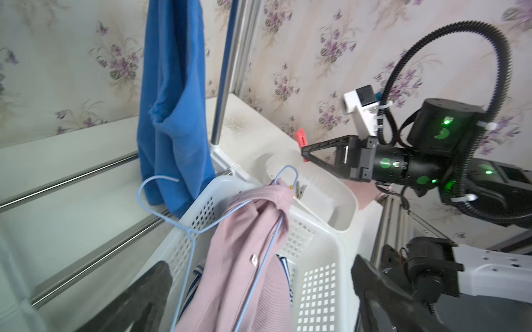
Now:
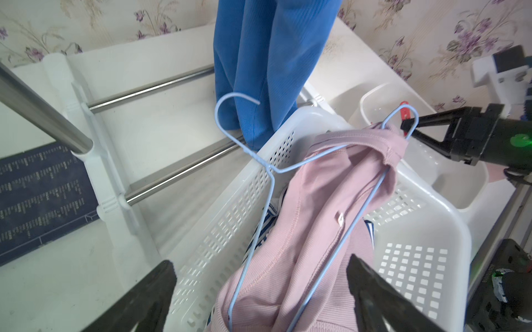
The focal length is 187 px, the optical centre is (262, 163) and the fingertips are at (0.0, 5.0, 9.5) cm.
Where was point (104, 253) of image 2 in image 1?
out of view
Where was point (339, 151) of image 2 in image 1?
[248, 206]
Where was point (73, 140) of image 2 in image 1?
out of view
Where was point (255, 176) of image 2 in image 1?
[179, 241]
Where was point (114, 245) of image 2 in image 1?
out of view
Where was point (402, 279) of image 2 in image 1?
[315, 298]
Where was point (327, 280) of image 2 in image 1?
[247, 319]
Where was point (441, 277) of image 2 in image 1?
[334, 285]
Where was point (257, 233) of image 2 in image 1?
[184, 294]
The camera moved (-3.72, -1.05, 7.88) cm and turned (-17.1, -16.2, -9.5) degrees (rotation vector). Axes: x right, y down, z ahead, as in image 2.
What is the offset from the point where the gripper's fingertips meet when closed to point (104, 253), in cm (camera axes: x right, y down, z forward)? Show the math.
Same point in image 1: out of view, so can't triangulate
Estimated depth ≈ 24.3 cm
Right of the camera ≈ -20.7 cm
Down from the camera ≈ 11.0 cm
From the fingertips = (right, down, depth) − fingertips = (-20.7, 11.0, 24.3) − (0.0, 5.0, 9.5) = (-20.7, 6.0, 14.8) cm
Would the fingertips close on that exact spot? no
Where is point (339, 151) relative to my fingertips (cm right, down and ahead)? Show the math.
Same point in image 1: (248, 206)
Lens distortion: small
Without the rotation = (248, 206) rotated by (17.1, 16.2, 9.5) degrees = (299, 151)
Parallax in x = 299 − 339 = -40 px
Pixels from centre = 299 − 262 = 37 px
Depth = (focal length × move right − pixels from centre × move ahead) / parallax = (187 × (-3.72) − 37 × 7.88) / (-40) = (-695.64 − 291.56) / (-40) = -987.2 / (-40) = 24.7 cm
Right of the camera = (x − centre x) × depth / focal length = (339 − 262) × 24.7 / 187 = 10.2 cm
Down from the camera = (y − centre y) × depth / focal length = (151 − 163) × 24.7 / 187 = -1.6 cm
From the fingertips = (right, down, depth) − fingertips = (10.2, -1.6, 24.7) − (0.0, 5.0, 9.5) = (10.2, -6.6, 15.2) cm
Would the fingertips close on that exact spot? no
